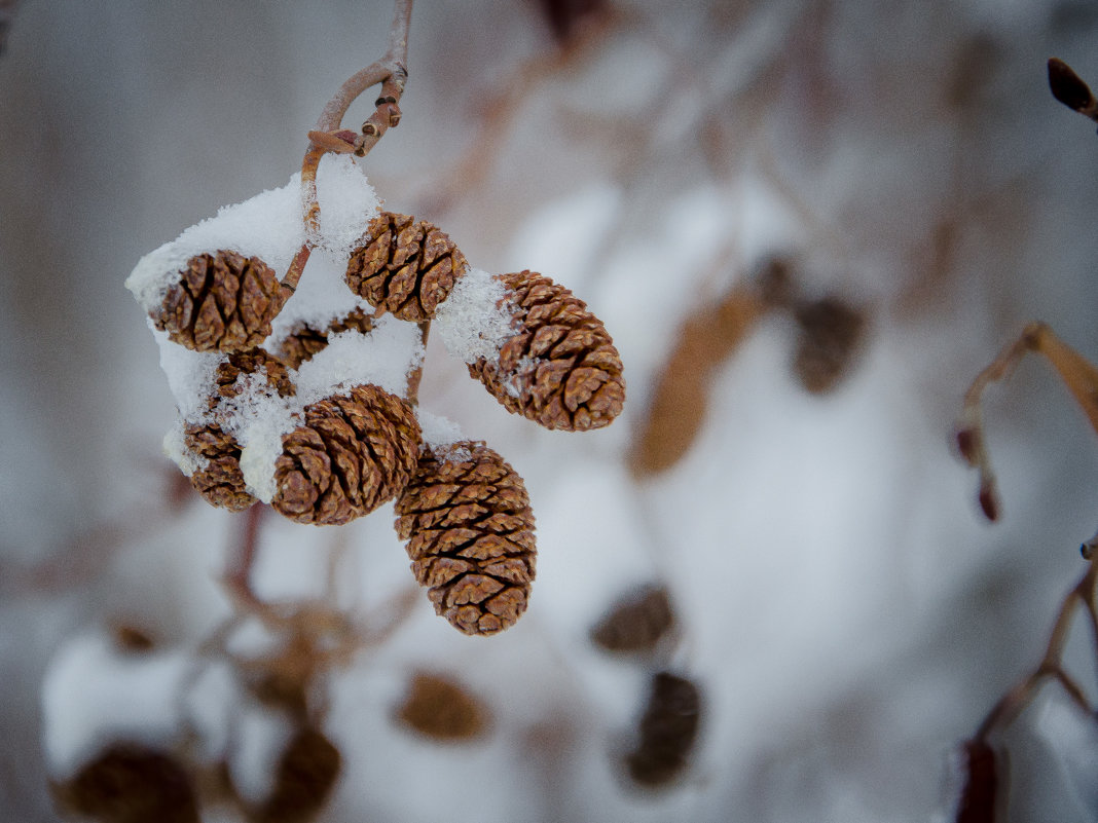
<question>From the camera's point of view, which is nearer: the point at (1093, 554) or the alder cone at (470, 537)? Use a full sentence.</question>
<answer>Between the point at (1093, 554) and the alder cone at (470, 537), the one more in the foreground is the alder cone at (470, 537).</answer>
<question>Along the viewing direction, how far away is the point at (902, 241) (inches)? Use a full sentence.</question>
<answer>The depth of the point at (902, 241) is 4.1 inches.</answer>
<question>Less than 1.1 inches between the lens and the cone cluster at (375, 419)?</question>
<answer>No.</answer>
<question>Along the viewing direction, how far away is the point at (354, 341) (inches)? Use a full sentence.</question>
<answer>Looking through the camera, the point at (354, 341) is about 3.1 inches away.</answer>
<question>What's the z-distance of the point at (0, 334) from the camera (inches)? Use a full sentence.</question>
<answer>The camera is separated from the point at (0, 334) by 4.0 inches.</answer>
